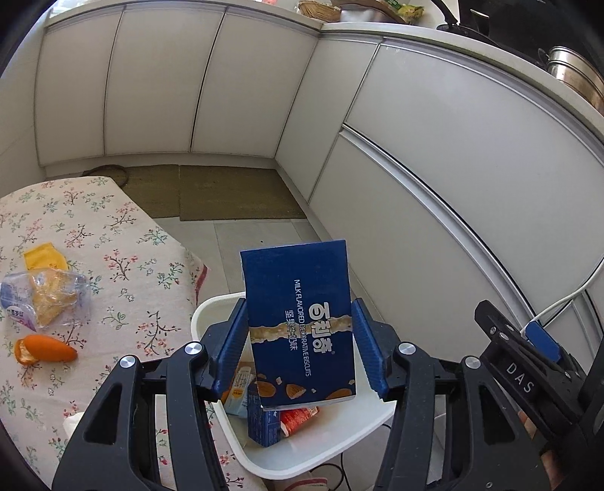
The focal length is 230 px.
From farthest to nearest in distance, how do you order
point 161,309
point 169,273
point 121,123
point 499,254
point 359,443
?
point 121,123 > point 359,443 > point 499,254 > point 169,273 > point 161,309

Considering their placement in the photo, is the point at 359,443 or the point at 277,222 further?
the point at 277,222

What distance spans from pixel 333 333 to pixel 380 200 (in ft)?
1.648

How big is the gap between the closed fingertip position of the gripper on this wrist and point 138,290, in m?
0.225

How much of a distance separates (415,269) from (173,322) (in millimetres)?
475

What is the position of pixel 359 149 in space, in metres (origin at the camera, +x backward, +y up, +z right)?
(-0.593, 0.271, 0.162)

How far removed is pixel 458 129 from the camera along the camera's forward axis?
34.6 cm

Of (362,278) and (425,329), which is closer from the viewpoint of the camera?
(425,329)

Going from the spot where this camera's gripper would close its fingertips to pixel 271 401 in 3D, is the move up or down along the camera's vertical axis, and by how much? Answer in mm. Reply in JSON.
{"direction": "down", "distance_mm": 50}

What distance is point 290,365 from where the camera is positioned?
110 millimetres

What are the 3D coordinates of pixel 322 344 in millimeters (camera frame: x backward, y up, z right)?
(-113, -50, 11)

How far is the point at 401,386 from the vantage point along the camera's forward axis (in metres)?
0.062

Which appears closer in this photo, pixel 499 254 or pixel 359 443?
pixel 499 254

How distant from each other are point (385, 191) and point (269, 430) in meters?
0.570

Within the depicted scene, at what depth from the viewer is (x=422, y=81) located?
0.386 meters

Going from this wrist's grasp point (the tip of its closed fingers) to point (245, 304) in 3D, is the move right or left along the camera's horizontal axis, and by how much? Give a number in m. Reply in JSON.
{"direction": "left", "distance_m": 0.028}

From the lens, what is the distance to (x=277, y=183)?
41.86 inches

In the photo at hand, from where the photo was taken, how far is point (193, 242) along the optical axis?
66.0 centimetres

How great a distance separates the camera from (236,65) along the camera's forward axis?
668 mm

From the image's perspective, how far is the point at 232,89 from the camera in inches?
29.23

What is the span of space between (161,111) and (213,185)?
0.396m

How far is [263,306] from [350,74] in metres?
0.762

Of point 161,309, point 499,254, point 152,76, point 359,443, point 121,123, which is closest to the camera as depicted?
point 161,309

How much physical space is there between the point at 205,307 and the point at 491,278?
0.466 meters

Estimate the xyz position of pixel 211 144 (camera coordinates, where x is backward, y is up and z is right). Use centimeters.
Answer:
(-88.7, 44.6, -39.0)

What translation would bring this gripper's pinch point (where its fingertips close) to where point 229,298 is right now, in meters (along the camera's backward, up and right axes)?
(-0.142, -0.028, -0.088)

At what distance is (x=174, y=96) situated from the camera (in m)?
0.654
